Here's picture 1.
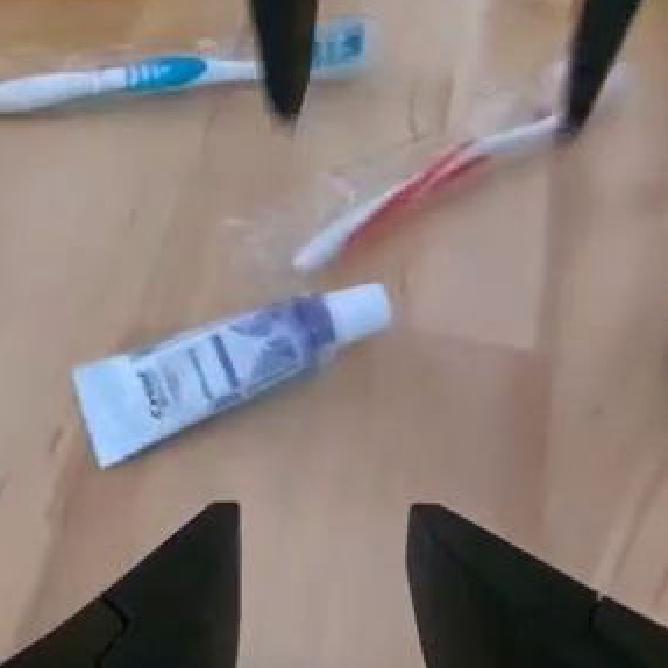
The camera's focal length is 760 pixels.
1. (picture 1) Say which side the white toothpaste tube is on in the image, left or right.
Left
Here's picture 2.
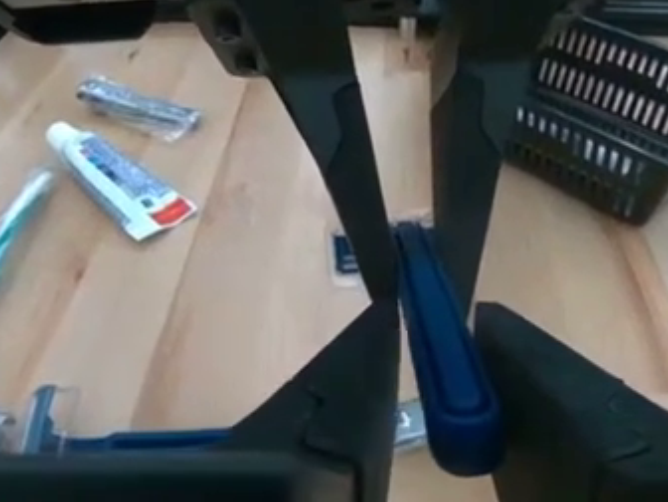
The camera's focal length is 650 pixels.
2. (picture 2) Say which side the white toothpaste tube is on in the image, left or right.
Left
